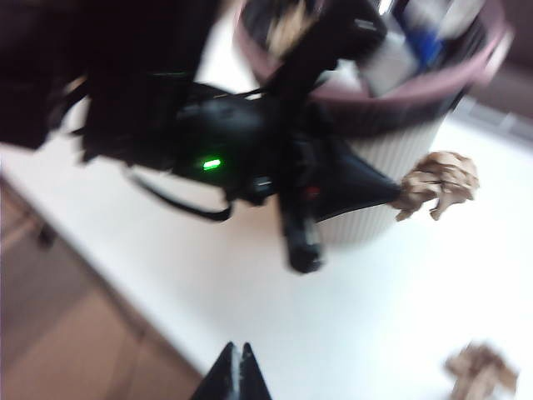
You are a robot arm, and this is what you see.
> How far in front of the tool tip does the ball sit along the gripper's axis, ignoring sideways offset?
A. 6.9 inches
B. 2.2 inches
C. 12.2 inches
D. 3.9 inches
A.
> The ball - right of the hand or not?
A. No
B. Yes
B.
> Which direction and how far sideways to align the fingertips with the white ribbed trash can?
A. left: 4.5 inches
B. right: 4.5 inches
B.
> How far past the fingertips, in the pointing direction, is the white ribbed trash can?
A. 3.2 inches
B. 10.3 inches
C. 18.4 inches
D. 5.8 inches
B.
